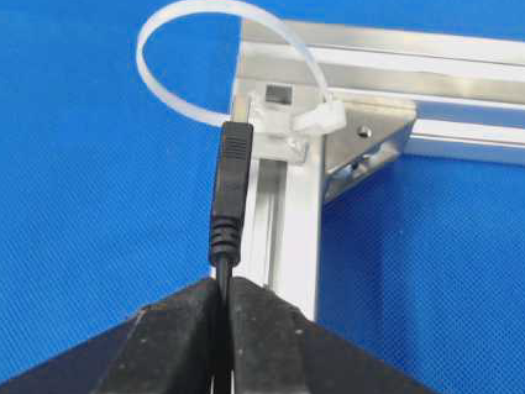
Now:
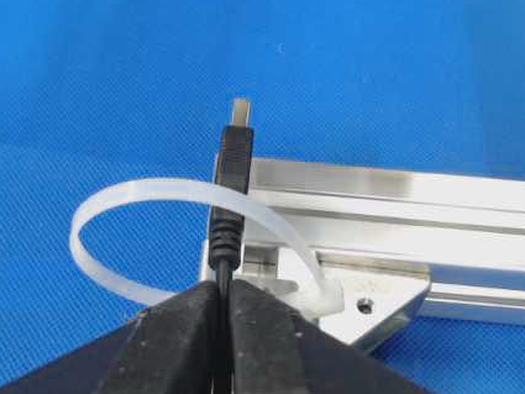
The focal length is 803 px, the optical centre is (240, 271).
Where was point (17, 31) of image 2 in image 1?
out of view
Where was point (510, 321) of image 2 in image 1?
[483, 158]
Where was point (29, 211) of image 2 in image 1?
[85, 72]
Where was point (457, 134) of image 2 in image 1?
[446, 16]
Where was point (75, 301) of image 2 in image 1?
[126, 141]
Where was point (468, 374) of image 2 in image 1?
[447, 199]
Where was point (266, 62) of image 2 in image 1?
out of view
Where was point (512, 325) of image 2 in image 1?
[485, 163]
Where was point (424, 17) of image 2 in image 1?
out of view
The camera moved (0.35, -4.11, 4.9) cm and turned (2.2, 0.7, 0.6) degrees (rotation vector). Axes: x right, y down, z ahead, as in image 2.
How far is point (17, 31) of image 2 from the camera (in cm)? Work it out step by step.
Match in image 1: out of view, so can't triangulate
Estimated depth ≈ 27.5 cm
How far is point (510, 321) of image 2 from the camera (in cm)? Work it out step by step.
Match in image 1: (483, 158)
Lens distortion: small
Without the rotation = (483, 158) rotated by (-2.2, -0.7, -0.6) degrees = (470, 187)
Parallax in y = 187 − 321 = -134 px
Pixels from centre = 187 − 271 = -84 px
Depth = (focal length × move down − pixels from centre × move ahead) / parallax = (803 × (-4.11) − (-84) × 4.9) / (-134) = (-3300.33 − (-411.6)) / (-134) = -2888.73 / (-134) = 21.6 cm
